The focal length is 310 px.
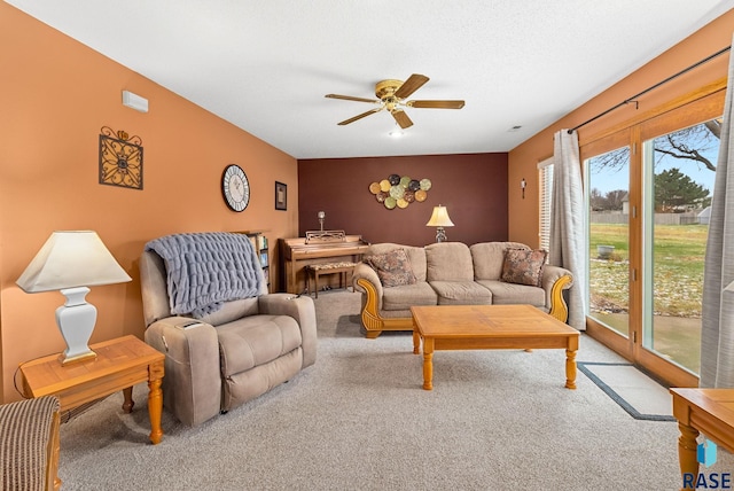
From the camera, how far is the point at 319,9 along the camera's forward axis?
1787 mm

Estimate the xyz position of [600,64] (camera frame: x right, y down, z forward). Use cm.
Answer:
(183, -142, 245)

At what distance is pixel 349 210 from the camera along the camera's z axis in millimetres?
5945

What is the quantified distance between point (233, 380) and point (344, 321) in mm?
1993

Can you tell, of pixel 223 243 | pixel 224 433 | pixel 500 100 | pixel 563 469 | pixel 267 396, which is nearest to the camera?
pixel 563 469

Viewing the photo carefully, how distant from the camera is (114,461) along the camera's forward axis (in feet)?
5.10

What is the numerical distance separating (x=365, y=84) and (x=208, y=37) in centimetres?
124

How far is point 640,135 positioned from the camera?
2.54 meters

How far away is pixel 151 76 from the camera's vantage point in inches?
101

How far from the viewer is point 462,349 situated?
7.16 feet

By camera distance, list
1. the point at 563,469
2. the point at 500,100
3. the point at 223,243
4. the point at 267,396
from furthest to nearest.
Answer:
the point at 500,100 > the point at 223,243 > the point at 267,396 > the point at 563,469

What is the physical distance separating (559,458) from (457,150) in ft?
15.8

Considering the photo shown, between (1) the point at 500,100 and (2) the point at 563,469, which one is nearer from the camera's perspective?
(2) the point at 563,469

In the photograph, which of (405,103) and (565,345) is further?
(405,103)

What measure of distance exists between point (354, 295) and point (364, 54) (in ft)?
11.9

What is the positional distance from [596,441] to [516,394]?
51 centimetres

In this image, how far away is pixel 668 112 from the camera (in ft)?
7.48

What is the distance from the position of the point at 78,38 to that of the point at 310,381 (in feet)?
9.20

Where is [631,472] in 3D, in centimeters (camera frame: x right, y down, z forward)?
(124, 106, 146)

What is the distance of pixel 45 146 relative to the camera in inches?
75.0

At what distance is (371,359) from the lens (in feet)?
8.89

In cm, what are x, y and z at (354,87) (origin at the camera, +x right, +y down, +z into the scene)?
(-11, -142, 281)

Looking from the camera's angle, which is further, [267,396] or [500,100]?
[500,100]
